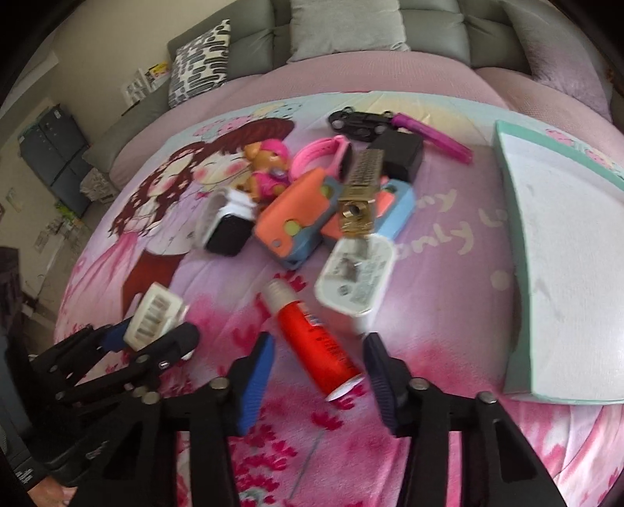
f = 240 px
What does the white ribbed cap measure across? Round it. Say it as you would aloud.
two centimetres
